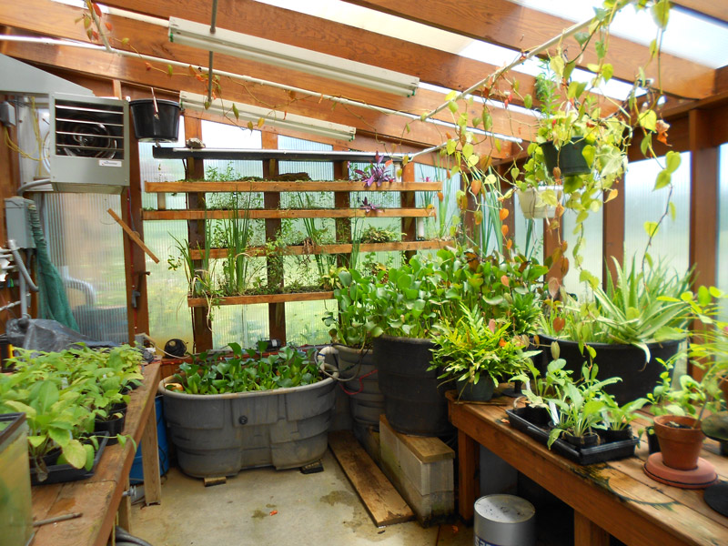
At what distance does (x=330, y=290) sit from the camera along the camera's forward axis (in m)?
3.26

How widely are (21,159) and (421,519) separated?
3.13 m

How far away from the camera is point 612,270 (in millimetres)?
3029

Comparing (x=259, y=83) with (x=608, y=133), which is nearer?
(x=608, y=133)

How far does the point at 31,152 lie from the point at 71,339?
138 cm

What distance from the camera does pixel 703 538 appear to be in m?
1.04

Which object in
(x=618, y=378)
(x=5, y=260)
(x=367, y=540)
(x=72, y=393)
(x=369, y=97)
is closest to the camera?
(x=72, y=393)

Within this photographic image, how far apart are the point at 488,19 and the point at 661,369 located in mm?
1574

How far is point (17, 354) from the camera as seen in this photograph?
2.08 metres

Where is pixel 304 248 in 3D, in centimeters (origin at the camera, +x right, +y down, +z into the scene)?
(-39, -16, 326)

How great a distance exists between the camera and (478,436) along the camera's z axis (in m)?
1.97

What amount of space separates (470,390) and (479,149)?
2334 millimetres

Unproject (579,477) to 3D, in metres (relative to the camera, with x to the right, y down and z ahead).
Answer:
(0.60, 0.57, 1.39)

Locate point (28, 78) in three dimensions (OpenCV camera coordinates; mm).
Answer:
(-1763, -1021, 2609)

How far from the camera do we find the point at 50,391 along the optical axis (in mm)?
1192

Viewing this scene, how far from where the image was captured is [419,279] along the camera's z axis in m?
2.43

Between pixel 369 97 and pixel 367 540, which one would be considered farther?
pixel 369 97

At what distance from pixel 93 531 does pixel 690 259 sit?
2643 millimetres

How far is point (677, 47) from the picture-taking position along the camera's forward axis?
7.24ft

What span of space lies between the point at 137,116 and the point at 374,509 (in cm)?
254

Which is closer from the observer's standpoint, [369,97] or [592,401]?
[592,401]

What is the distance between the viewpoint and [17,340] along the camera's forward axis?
2242 millimetres

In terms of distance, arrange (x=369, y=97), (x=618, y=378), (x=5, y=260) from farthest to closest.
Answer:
(x=369, y=97)
(x=5, y=260)
(x=618, y=378)
